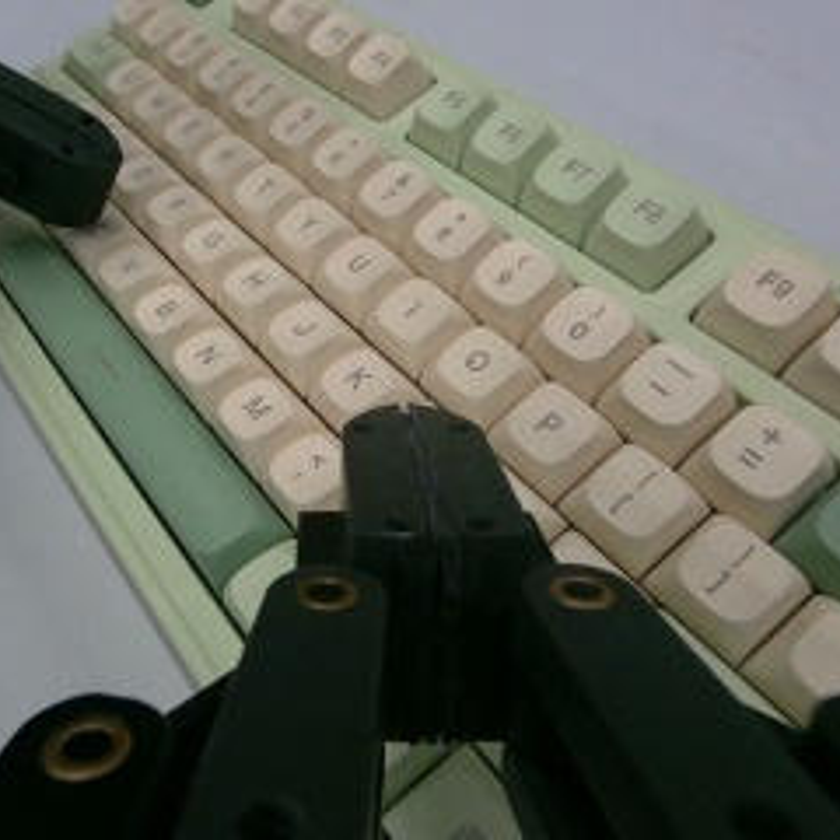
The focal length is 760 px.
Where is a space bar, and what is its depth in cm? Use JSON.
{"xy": [222, 523], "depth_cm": 14.2}
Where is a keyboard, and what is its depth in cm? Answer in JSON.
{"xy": [775, 418], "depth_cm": 12.4}
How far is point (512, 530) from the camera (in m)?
0.075
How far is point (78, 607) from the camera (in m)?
0.169
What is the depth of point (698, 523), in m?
0.124
